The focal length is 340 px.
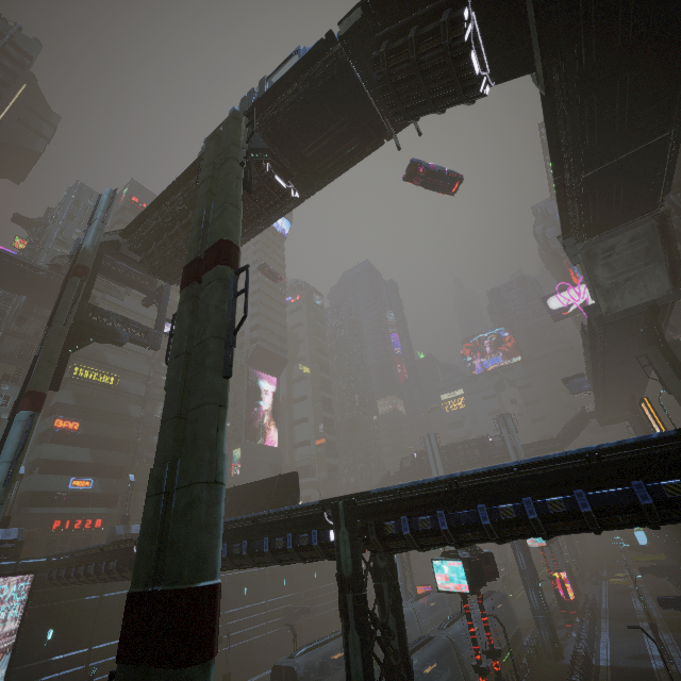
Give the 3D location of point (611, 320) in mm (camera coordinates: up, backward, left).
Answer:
(1491, -25797, -20517)

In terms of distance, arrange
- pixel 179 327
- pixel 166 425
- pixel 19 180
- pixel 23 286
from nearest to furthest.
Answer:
1. pixel 166 425
2. pixel 179 327
3. pixel 23 286
4. pixel 19 180

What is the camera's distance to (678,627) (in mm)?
33688

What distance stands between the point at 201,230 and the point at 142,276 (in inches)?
885

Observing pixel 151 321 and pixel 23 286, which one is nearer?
pixel 23 286

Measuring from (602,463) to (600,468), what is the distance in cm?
15

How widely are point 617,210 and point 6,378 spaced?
55450mm

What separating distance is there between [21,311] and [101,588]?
31.3 metres

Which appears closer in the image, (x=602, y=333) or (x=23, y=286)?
(x=602, y=333)

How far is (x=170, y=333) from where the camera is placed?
1114cm

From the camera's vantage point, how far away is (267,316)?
7200 cm

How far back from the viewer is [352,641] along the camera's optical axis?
1132 cm

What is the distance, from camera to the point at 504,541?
10.9 metres

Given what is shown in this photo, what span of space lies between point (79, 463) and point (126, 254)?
27633 mm

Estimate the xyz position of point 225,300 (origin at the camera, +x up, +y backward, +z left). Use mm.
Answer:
(1130, -9641, 3269)

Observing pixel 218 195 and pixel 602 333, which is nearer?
pixel 218 195

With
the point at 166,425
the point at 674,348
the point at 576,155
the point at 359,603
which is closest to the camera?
the point at 166,425

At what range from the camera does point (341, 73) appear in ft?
51.7

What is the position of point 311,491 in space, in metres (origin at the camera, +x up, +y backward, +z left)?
(-35.32, -79.88, 6.86)

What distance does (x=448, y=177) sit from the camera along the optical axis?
1013 inches

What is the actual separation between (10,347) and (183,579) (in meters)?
45.3

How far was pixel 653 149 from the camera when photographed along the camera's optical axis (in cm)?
1747

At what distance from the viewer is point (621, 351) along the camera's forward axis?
105 ft
